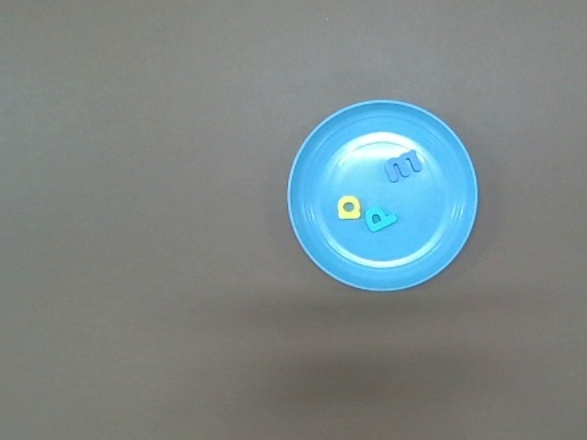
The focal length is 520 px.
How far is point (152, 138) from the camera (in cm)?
55.3
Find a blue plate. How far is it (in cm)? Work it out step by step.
Location: (382, 179)
Edges: (382, 100), (382, 290)
Size in the image = 290 - 100 = 190 px
True size ≈ 19.6 cm
Depth = focal length · true size / size in the image = 520 · 19.6 / 190 = 53.6 cm
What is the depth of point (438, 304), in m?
0.576
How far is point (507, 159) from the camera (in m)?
0.552
